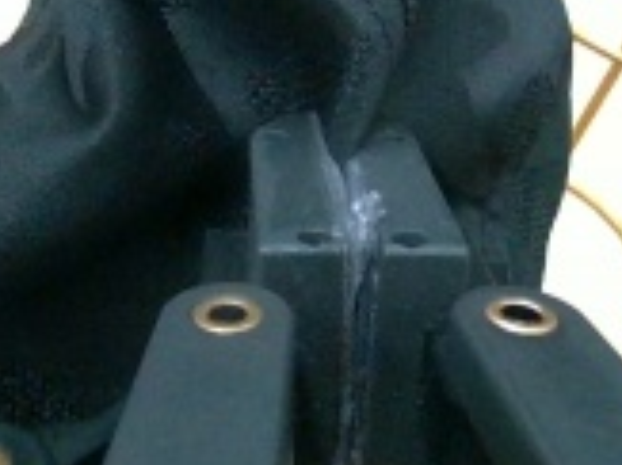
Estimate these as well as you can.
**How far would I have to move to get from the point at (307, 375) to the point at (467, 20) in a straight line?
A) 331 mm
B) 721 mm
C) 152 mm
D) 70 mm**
D)

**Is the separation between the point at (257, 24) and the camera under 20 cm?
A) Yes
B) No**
A)

